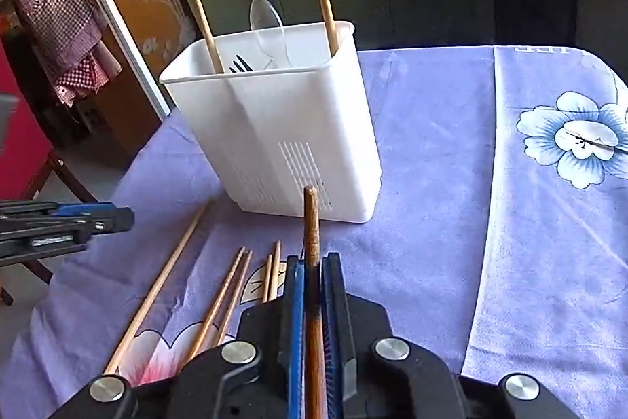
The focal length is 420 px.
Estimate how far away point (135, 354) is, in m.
0.309
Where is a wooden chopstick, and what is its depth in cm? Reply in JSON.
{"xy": [163, 274], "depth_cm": 36.5}
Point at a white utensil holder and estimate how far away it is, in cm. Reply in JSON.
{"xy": [276, 130], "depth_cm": 29.2}
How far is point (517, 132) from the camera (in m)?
0.370
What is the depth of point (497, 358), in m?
0.232
